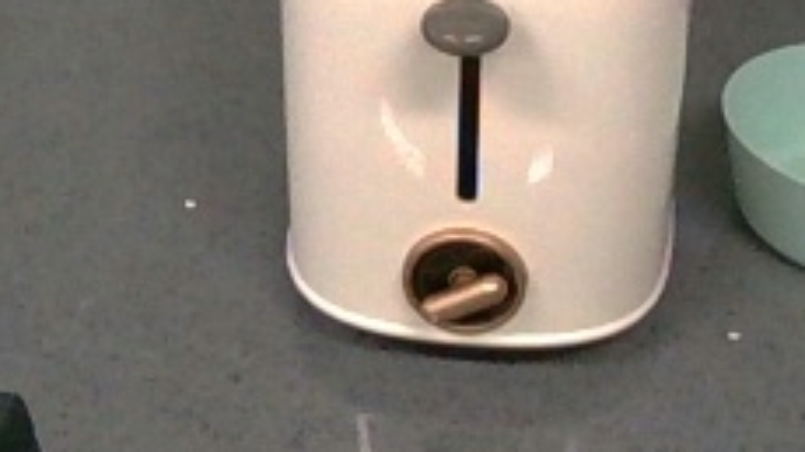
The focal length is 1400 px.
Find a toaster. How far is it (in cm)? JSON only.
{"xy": [488, 1], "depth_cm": 39.2}
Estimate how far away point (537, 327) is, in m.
0.45
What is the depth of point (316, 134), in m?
0.44
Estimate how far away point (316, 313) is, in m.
0.50
